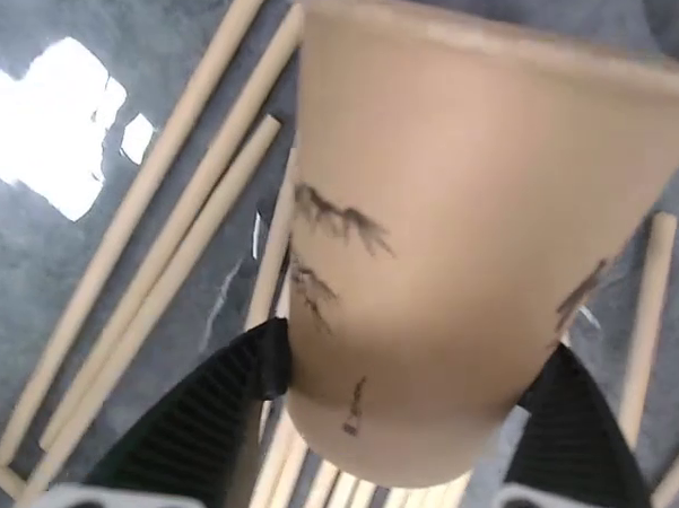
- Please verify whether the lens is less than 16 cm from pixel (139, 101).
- yes
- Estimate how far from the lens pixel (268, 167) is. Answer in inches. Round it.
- Pixel (268, 167) sits about 5 in away.
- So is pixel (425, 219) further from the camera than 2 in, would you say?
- yes
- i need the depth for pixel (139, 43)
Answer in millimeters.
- It's 109 mm away.
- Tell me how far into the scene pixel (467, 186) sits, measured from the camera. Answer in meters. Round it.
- 0.07 m, roughly.
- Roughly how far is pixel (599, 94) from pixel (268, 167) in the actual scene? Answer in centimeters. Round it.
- Around 8 cm, point to point.
